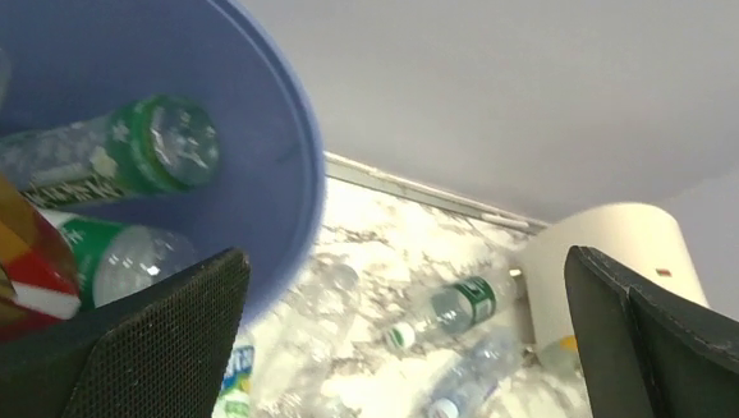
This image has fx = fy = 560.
Query: Give me the depth of the surface at (x=519, y=407).
Result: The depth is 76.9 centimetres.
Query: Determine whether the surface at (x=413, y=339) is located at a distance greater than 100 centimetres from the camera.
Result: No.
Query: Which is further off, the surface at (x=630, y=364) or the surface at (x=82, y=152)?
Result: The surface at (x=82, y=152), I'd say.
Query: Nearer to camera: the surface at (x=140, y=4), or the surface at (x=248, y=352)?
Result: The surface at (x=140, y=4) is the nearer one.
Query: What distance is the surface at (x=646, y=201) from the camera at?
Result: Maybe 100.4 centimetres.
